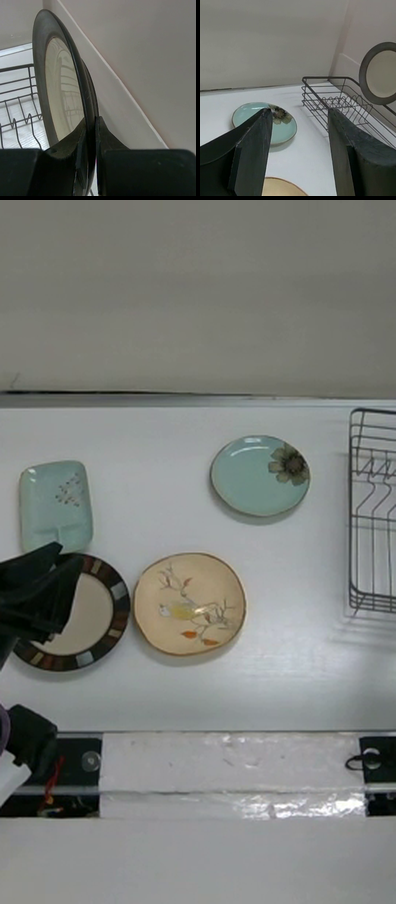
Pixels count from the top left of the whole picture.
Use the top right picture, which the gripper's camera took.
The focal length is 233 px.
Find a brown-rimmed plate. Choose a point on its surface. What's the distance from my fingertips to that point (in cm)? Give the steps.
Where the fingertips would meet: pixel (299, 111), depth ≈ 14.9 cm
Brown-rimmed plate: pixel (384, 72), depth ≈ 79.6 cm
Ahead = object depth − fingertip depth = 79.6 − 14.9 = 64.7 cm
Right of the fingertips ≈ 27.0 cm
Down from the fingertips ≈ -6.3 cm
Distance = √(ahead² + right² + down²) = √(64.7² + 27.0² + (-6.3)²) = 70.4 cm
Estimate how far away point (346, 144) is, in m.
0.087
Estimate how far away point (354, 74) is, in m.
1.098
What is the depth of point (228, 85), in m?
0.871
